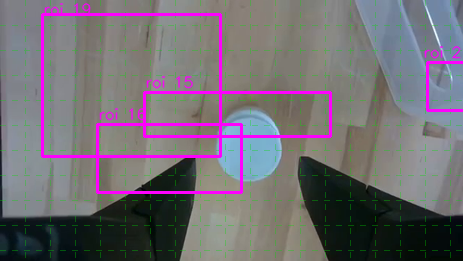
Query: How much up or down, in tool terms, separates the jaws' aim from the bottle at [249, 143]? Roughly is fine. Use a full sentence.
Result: Aligning the fingers with the bottle at [249, 143], as seen in the wrist camera, takes a vertical move of 4mm up.
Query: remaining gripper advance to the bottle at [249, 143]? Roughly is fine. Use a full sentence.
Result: In the gripper's forward direction, the gap from the tips to the bottle at [249, 143] measures 21mm.
